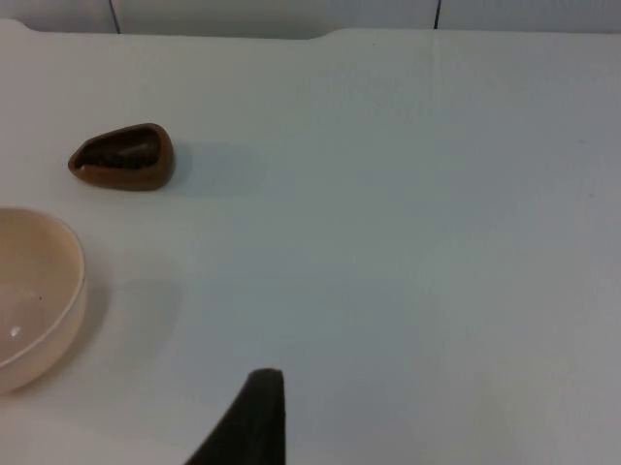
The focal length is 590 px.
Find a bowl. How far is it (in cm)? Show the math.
Pixel: (29, 301)
Edges: (43, 213), (43, 372)
Apparent size = 372 - 213 = 159 px
Physical size ≈ 11.5 cm
Distance = focal length * physical size / apparent size = 590 * 11.5 / 159 = 42.7 cm
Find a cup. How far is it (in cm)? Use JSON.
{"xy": [122, 158], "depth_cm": 55.2}
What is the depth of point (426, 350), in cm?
43.1
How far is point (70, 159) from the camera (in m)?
0.548
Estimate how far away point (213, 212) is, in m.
0.529
